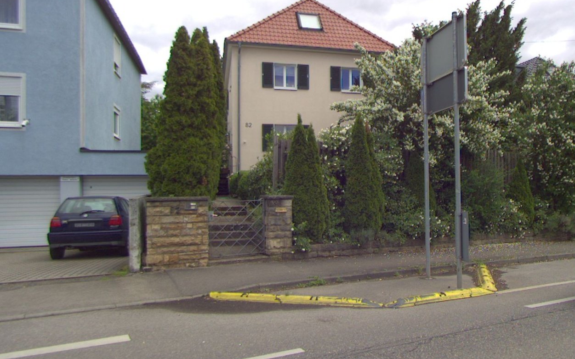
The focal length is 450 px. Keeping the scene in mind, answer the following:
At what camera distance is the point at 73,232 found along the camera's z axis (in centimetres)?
1057

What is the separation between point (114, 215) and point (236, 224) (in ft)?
10.8

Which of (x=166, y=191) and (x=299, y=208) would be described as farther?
(x=299, y=208)

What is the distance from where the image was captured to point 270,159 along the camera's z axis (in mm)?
10770

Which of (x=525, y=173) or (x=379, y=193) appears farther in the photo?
(x=525, y=173)

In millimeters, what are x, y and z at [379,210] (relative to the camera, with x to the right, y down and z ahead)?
(2223, 714, 10648)

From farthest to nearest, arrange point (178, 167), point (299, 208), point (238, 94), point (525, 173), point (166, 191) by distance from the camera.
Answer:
point (238, 94), point (525, 173), point (299, 208), point (178, 167), point (166, 191)

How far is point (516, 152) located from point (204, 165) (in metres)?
9.18

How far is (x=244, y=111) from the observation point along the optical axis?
72.3ft

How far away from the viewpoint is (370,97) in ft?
42.4

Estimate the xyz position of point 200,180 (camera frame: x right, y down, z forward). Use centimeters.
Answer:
(-170, 1, 922)

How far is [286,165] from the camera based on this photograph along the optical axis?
9.77 metres

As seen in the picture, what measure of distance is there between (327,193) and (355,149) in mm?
1171

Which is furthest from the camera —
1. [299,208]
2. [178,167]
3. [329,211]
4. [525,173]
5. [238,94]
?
[238,94]

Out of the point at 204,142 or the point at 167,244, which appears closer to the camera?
the point at 167,244

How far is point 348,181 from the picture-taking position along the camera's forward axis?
33.5 ft

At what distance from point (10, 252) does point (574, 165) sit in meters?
14.7

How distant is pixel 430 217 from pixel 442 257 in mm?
2045

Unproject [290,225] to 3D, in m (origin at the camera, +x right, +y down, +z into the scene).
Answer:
(0.07, 0.92, 9.46)

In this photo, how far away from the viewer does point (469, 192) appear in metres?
11.5

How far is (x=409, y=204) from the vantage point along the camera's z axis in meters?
10.8

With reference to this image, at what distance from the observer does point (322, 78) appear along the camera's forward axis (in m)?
22.7

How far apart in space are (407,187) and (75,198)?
792 centimetres
